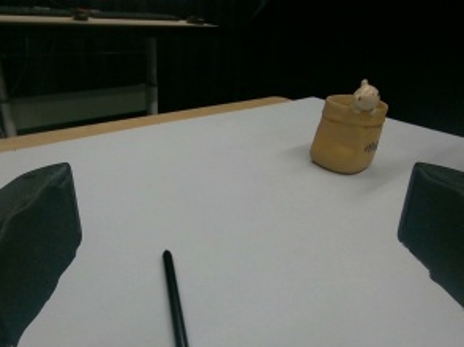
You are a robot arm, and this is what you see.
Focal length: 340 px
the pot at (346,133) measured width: 6.9 cm
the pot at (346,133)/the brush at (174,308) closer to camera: The brush
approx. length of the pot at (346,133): 10.8 cm
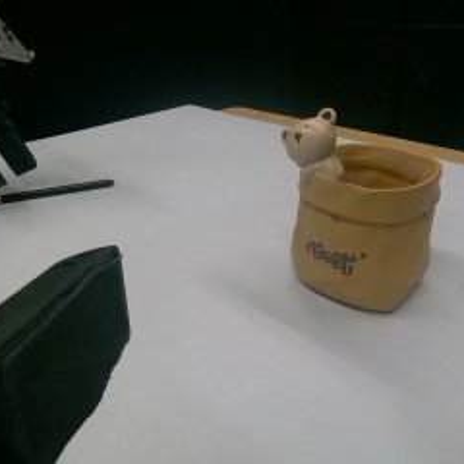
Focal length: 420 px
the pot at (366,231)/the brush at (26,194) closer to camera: The pot
